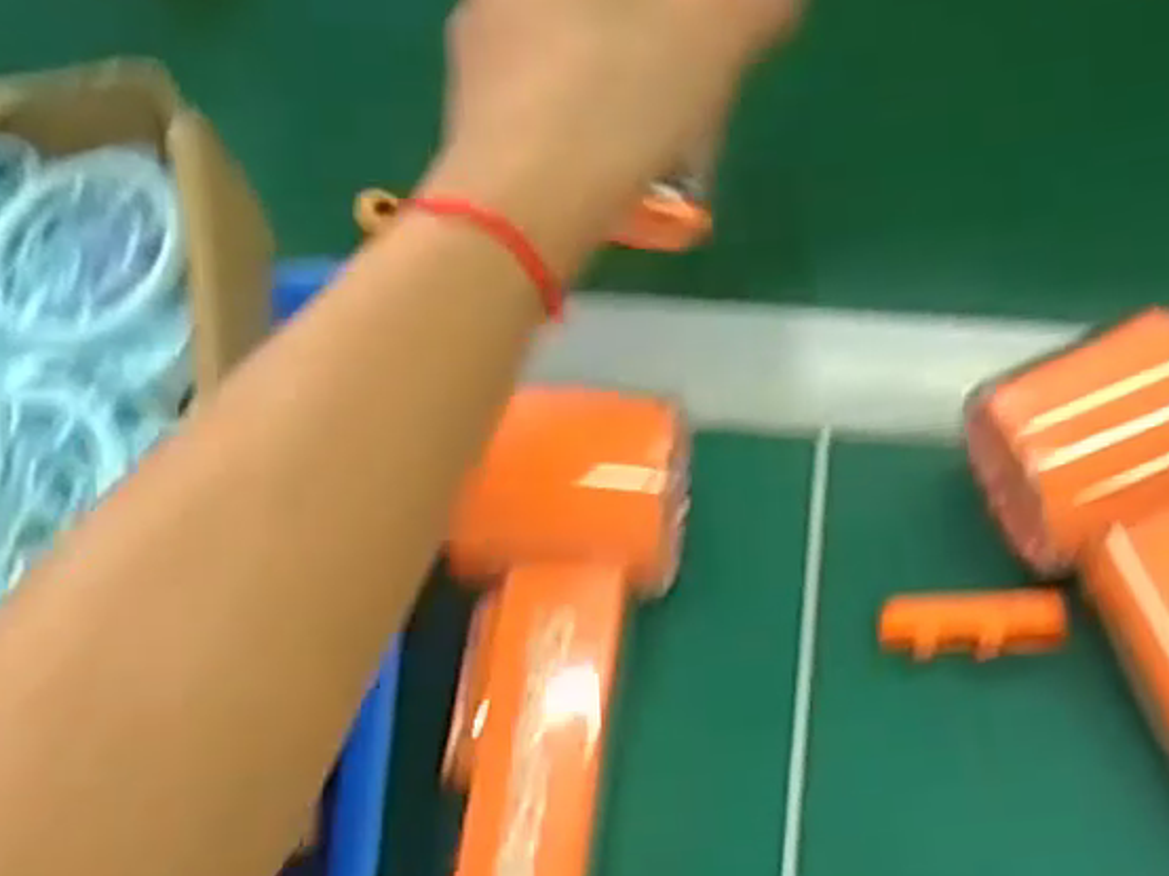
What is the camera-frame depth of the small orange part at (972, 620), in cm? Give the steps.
Edges: (876, 631), (1069, 621)
Real span parallel to the image plane ≈ 5.5 cm
Apparent span = sqrt((1069 - 876)^2 + (631 - 621)^2) = 193 px
Focal length ≈ 1330 px
Distance from the camera = focal length * real span / apparent span = 1330 * 5.5 / 193 = 37.9 cm
